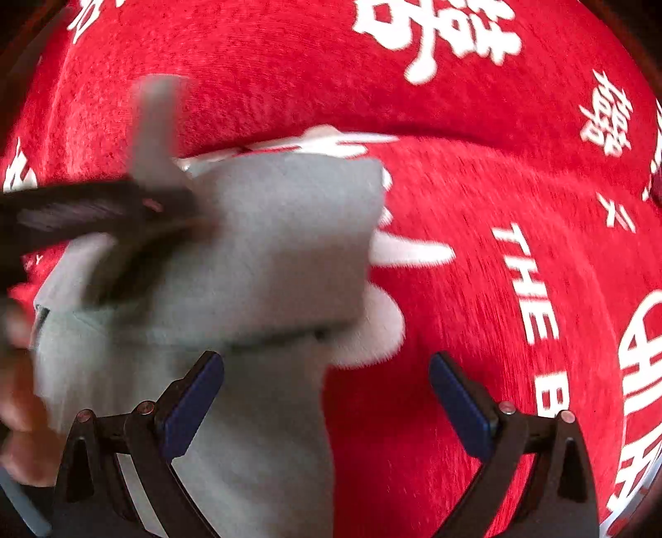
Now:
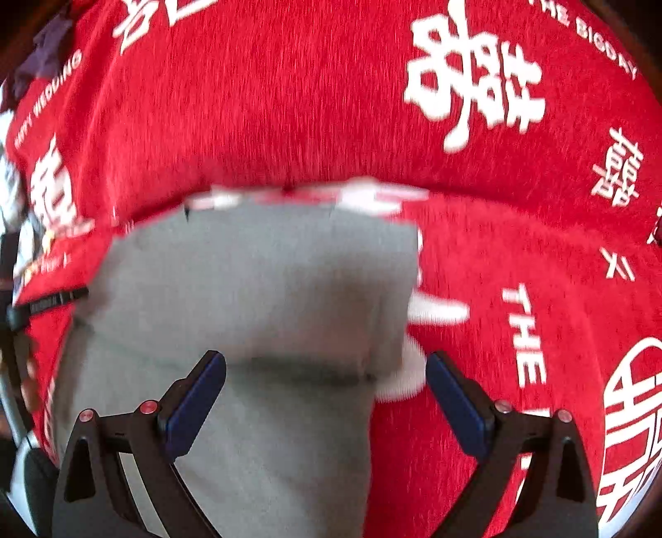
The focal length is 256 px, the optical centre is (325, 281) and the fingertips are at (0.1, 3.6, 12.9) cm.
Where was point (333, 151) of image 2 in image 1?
[282, 96]
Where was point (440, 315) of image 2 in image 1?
[416, 257]
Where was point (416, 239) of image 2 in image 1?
[381, 177]
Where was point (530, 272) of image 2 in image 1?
[523, 213]
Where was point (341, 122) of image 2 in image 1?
[288, 63]
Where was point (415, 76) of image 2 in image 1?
[366, 9]
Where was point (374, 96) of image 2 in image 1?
[322, 32]
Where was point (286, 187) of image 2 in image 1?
[240, 147]
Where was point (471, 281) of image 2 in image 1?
[454, 221]
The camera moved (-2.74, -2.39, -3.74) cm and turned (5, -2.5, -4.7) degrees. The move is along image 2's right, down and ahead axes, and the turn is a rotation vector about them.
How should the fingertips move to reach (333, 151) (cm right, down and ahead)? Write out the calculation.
In image 1: (282, 96)
Lens distortion: too large to triangulate
Estimated depth ≈ 25.0 cm
Right of the camera ≈ 0.9 cm
Down from the camera ≈ -14.0 cm
From the fingertips = (right, down, depth) − fingertips = (0.9, -14.0, 25.0) − (0.1, 3.6, 12.9) = (0.8, -17.6, 12.1) cm
Between the fingers? no
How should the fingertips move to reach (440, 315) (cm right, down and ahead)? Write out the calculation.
In image 1: (416, 257)
Lens distortion: too large to triangulate
Estimated depth ≈ 19.0 cm
Right of the camera ≈ 9.2 cm
Down from the camera ≈ 2.7 cm
From the fingertips = (right, down, depth) − fingertips = (9.2, 2.7, 19.0) − (0.1, 3.6, 12.9) = (9.1, -0.9, 6.1) cm
Between the fingers? no
